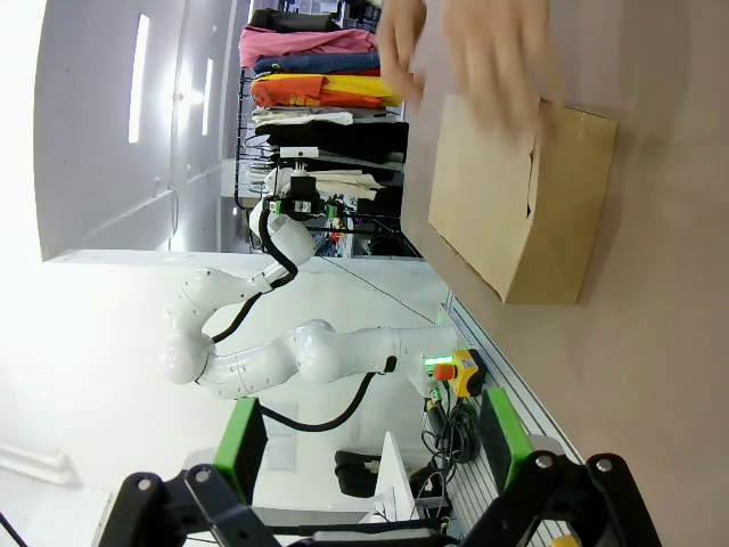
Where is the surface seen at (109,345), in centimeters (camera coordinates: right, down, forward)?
(-140.2, 35.3, 194.3)

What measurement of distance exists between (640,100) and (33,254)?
99.41 inches

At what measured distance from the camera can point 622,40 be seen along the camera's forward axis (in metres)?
0.269

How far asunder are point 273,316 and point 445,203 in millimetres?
1546

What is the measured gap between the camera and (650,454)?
9.61 inches

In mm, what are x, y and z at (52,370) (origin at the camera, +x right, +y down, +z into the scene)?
(-1892, 541, 1945)

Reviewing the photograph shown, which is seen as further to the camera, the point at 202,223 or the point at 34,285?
the point at 202,223

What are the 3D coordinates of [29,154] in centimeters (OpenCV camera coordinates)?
(-175.8, -66.4, 156.1)

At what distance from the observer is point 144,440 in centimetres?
215.9

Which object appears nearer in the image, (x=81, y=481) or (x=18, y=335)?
(x=18, y=335)

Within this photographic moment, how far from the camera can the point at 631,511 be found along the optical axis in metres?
0.075

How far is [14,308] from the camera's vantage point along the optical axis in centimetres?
180.9

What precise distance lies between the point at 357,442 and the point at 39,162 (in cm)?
248.9

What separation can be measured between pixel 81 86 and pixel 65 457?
250.3 cm

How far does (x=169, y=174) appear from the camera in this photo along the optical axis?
3902mm

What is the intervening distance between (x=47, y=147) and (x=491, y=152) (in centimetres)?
240.0

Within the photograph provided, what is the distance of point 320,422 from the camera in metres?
2.321

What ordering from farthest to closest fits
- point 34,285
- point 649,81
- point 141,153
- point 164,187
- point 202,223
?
point 202,223 > point 164,187 > point 141,153 > point 34,285 > point 649,81

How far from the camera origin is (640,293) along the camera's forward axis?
0.278 meters

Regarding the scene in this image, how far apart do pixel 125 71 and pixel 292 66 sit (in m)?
1.771

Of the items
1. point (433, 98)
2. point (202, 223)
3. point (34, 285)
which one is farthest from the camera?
point (202, 223)

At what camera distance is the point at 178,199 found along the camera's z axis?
429.2cm

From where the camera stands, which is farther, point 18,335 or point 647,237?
point 18,335
